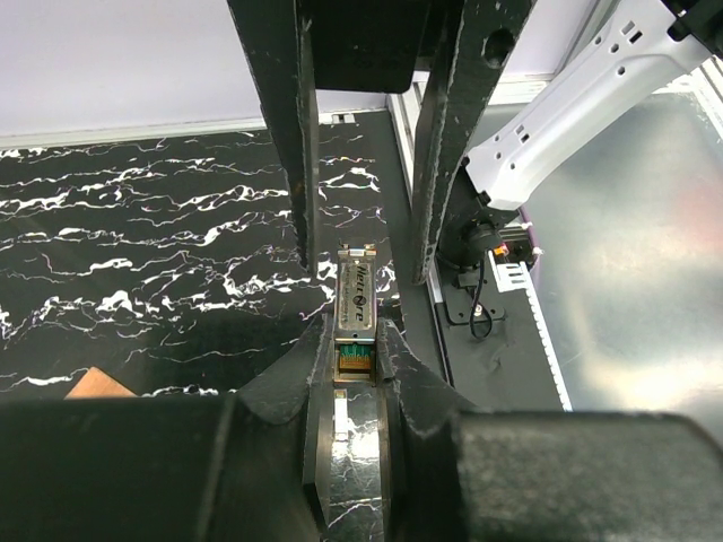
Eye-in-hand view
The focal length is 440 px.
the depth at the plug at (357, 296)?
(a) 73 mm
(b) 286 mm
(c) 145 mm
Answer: c
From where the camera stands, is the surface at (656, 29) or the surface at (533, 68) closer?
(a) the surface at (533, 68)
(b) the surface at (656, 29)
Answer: b
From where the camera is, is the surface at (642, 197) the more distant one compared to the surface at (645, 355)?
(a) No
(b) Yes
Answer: b
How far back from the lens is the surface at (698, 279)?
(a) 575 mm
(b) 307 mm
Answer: a
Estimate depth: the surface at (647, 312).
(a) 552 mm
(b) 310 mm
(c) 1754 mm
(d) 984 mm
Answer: a
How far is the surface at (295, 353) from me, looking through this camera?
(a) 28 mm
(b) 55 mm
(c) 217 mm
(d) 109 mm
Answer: d
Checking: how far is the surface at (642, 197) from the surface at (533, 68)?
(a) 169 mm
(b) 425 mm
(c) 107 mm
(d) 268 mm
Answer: d
